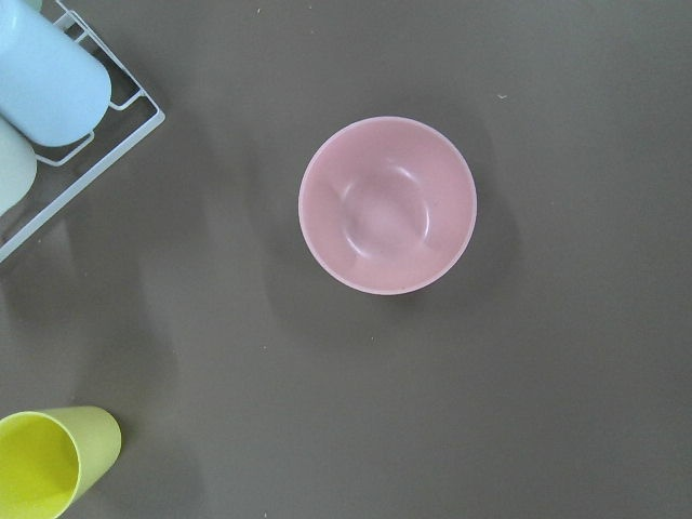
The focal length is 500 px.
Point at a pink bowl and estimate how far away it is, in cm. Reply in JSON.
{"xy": [387, 197], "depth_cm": 43.2}
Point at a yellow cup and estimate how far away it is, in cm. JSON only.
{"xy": [56, 451], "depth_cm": 40.8}
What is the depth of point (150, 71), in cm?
45.3
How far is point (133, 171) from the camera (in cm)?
44.4
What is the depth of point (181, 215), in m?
0.439
